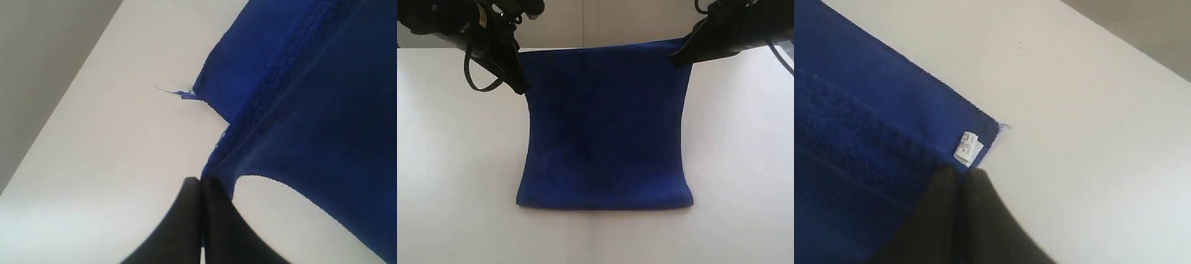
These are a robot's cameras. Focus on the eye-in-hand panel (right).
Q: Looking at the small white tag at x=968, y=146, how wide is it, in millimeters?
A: 19mm
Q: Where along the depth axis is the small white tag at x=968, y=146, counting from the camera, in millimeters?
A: 364mm
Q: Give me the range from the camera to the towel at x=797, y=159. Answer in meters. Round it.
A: 0.31m
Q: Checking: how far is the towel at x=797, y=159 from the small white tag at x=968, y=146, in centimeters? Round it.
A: 14cm
